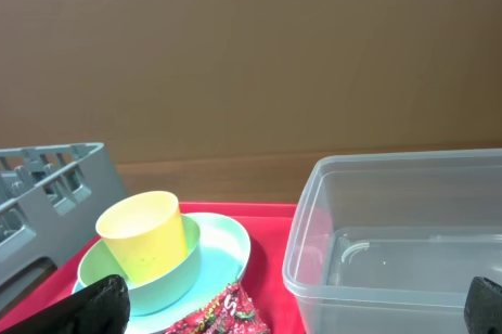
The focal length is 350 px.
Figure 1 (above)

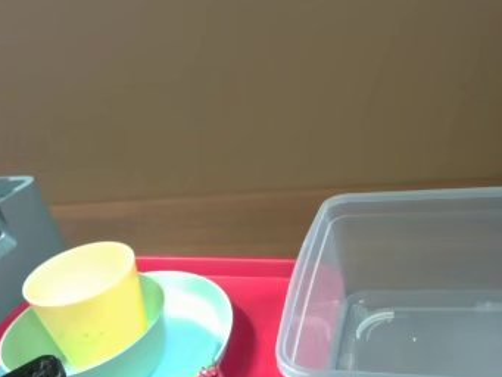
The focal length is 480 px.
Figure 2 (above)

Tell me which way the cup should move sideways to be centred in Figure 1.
right
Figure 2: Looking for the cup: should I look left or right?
left
